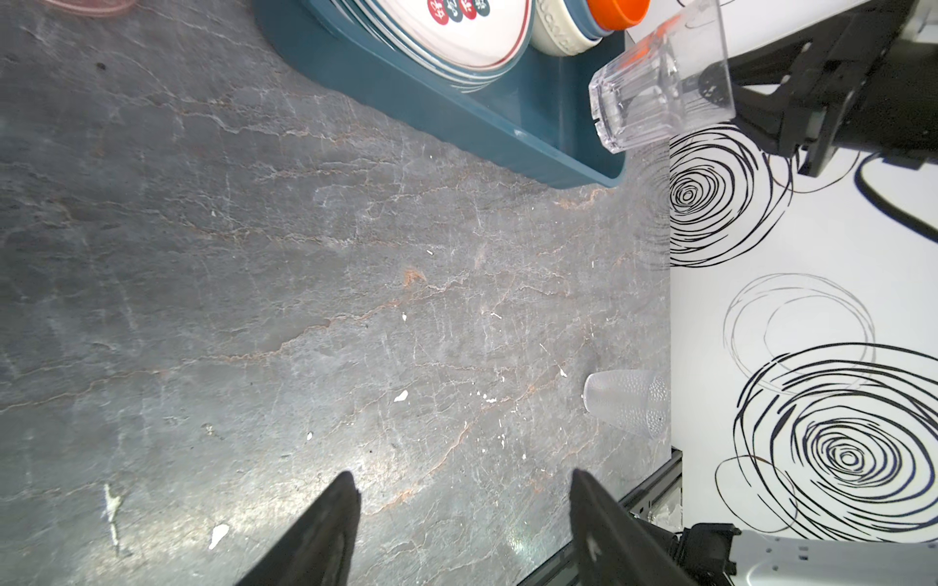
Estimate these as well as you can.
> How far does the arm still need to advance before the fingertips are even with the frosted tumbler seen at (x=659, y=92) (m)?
0.220 metres
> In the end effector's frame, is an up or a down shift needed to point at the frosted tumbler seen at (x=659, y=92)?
up
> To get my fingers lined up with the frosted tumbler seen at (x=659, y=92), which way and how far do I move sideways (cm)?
right by 14.9 centimetres
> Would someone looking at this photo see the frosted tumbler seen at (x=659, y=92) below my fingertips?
no
